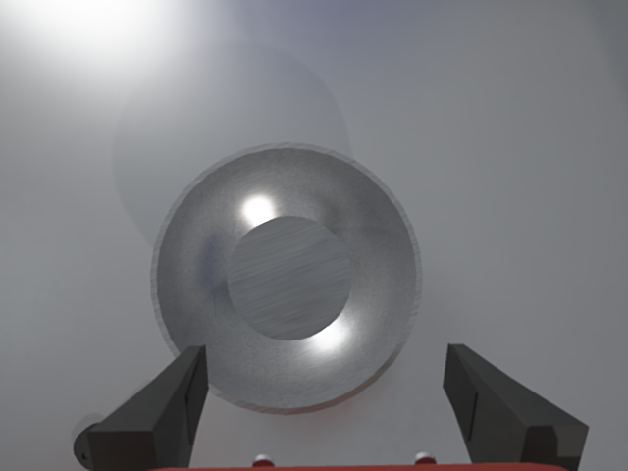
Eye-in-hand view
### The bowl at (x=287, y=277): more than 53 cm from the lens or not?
No.

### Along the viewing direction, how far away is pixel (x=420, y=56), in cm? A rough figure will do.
That's 28 cm.

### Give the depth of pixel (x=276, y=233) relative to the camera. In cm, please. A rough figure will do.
I'd estimate 26 cm.

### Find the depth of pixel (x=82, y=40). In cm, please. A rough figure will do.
Maybe 28 cm.

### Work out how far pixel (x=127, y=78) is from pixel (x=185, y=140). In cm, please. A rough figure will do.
Around 5 cm, point to point.

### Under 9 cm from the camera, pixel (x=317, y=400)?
No.

